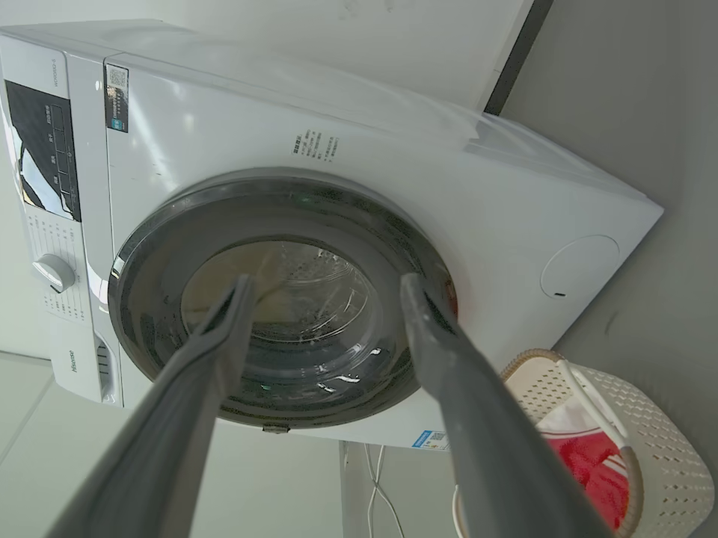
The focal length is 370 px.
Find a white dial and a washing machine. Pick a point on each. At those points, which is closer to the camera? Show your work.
White dial: pixel (54, 271), depth ≈ 50.2 cm
Washing machine: pixel (217, 159), depth ≈ 41.7 cm
Comparison: 41.7 < 50.2
Closer to the camera: washing machine
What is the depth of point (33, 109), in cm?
39.6
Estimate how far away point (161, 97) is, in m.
0.379
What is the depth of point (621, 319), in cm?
53.6
